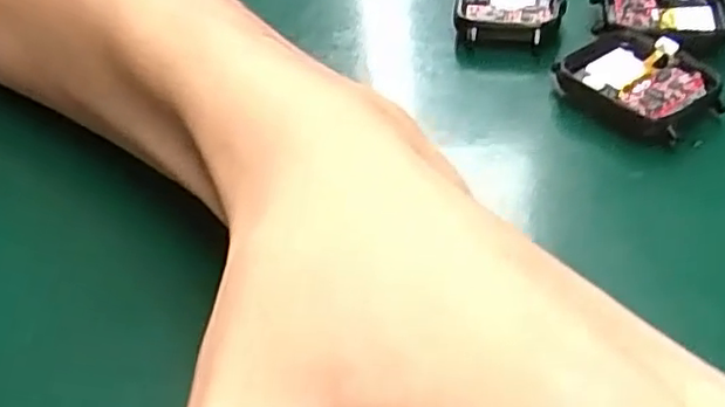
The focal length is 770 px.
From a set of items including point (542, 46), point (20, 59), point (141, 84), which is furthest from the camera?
point (542, 46)

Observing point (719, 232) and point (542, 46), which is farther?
point (542, 46)

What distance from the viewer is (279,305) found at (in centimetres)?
12.8

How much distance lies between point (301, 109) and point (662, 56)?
0.464ft

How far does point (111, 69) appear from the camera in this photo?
0.641 ft

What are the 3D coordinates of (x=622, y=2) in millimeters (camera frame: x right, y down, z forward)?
(95, -73, 278)

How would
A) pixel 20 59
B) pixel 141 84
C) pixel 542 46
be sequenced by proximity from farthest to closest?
pixel 542 46
pixel 20 59
pixel 141 84

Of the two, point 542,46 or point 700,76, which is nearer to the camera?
point 700,76

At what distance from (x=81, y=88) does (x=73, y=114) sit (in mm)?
19

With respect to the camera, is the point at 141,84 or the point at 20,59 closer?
the point at 141,84

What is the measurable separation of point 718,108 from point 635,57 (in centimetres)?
3.2

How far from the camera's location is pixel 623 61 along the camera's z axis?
0.247m

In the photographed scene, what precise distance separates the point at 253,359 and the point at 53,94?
0.466 ft

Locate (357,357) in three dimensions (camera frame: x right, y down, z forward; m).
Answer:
(-0.001, 0.023, 0.112)

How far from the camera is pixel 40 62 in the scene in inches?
8.69

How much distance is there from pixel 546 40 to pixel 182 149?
14.3 cm

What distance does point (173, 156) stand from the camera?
0.617 feet

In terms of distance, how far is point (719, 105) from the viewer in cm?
23.0

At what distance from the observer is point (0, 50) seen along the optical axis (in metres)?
0.236

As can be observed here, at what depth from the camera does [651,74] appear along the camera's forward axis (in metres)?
0.242

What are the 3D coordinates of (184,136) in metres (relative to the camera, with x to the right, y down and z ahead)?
(-0.040, -0.015, 0.177)

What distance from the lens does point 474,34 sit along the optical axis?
268mm
